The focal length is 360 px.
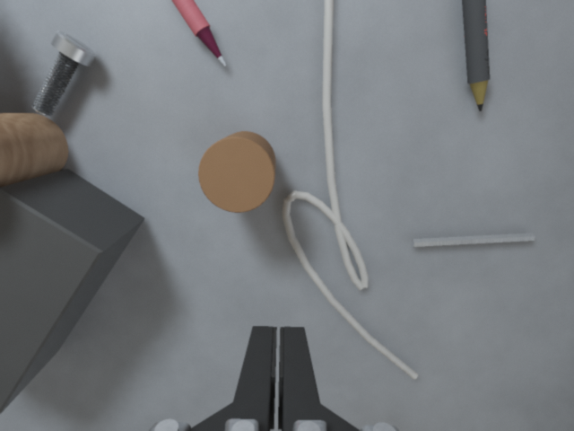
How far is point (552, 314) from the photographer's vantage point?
242 mm

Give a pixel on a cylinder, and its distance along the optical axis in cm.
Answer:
(238,171), 16.4 cm

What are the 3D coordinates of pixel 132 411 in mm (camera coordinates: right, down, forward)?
(-111, 140, 258)

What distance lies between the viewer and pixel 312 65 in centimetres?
19.6

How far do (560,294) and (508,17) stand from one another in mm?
176

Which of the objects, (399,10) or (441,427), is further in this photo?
(441,427)

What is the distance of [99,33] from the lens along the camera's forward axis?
0.189 metres

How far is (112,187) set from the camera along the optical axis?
0.697ft

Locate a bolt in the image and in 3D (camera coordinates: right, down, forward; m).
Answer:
(62, 71), at (-0.114, -0.073, 0.183)

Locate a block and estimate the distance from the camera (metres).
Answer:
(52, 266), 0.166 metres

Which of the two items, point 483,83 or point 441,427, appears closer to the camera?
point 483,83

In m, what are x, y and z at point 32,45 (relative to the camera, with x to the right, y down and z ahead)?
(-0.134, -0.090, 0.190)

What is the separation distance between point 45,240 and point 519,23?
0.854ft

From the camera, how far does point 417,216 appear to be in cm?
22.1

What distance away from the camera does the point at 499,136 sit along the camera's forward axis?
0.208 metres

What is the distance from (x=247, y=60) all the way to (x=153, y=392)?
228 millimetres

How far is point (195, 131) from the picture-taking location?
0.670 feet

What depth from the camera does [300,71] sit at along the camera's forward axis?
19.6cm

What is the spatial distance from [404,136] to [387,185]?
3.0 centimetres

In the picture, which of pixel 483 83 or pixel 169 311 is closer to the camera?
pixel 483 83
